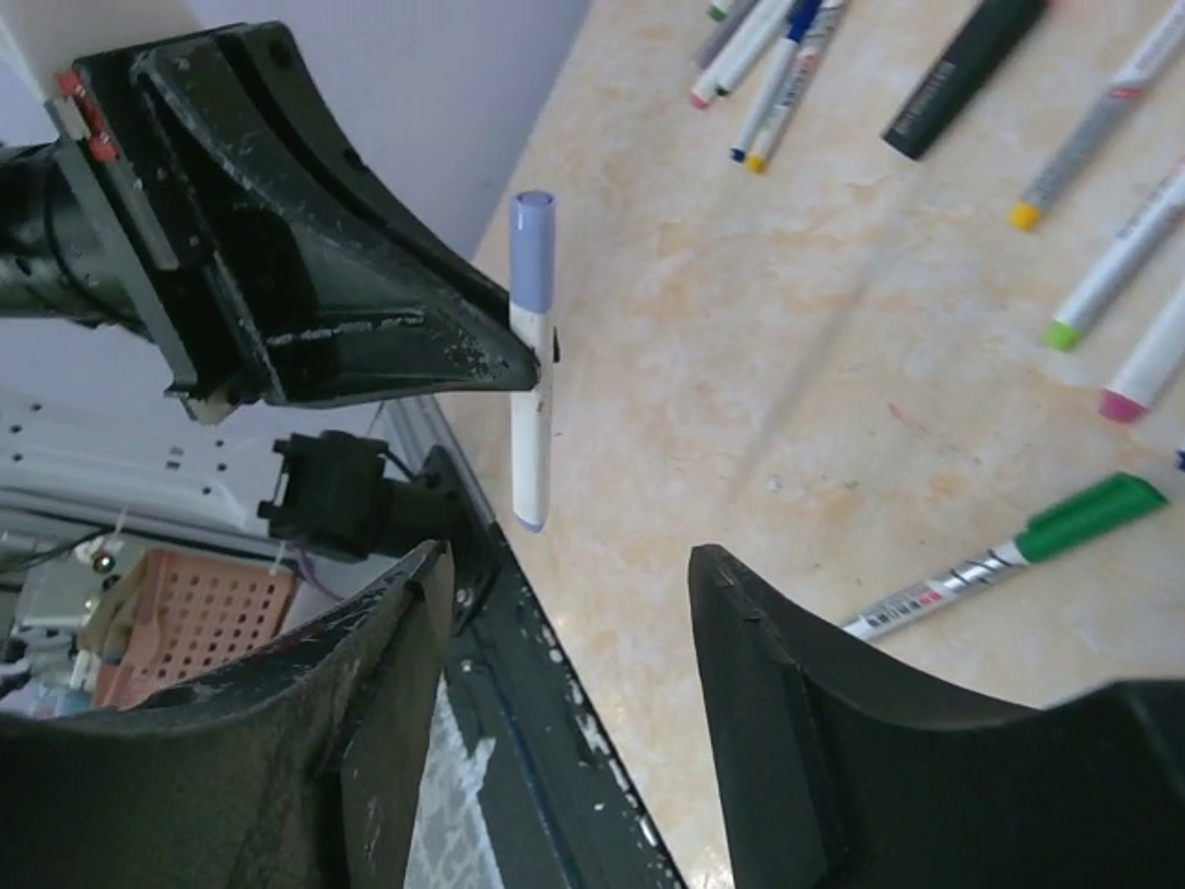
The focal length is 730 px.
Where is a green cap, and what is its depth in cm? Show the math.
Position in the image: (1121, 499)
Endpoints: (1078, 493), (1097, 535)
Span in the image = sqrt((1097 - 1078)^2 + (535 - 493)^2) = 46 px
True span ≈ 1.4 cm
Distance from the camera = focal length * true span / span in the image = 730 * 1.4 / 46 = 22.2 cm
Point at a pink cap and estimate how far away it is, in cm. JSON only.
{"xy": [1117, 408], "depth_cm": 22.7}
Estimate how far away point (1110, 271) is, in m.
0.239
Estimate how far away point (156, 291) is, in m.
0.195
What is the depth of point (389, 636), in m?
0.099
